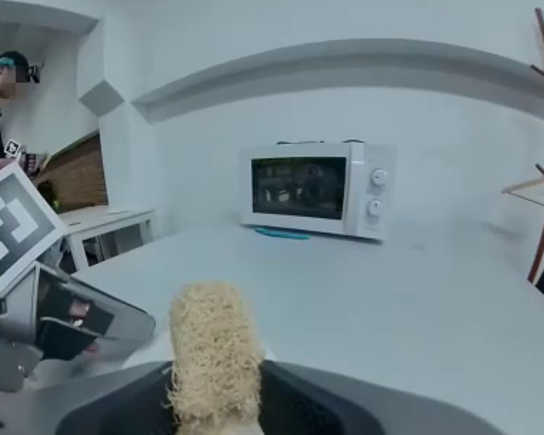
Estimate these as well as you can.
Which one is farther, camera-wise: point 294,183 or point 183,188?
point 183,188
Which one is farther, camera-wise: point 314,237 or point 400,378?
point 314,237
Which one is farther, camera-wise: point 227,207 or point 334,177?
point 227,207
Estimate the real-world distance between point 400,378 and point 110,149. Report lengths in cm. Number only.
184.4
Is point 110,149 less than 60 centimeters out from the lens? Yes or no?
No.
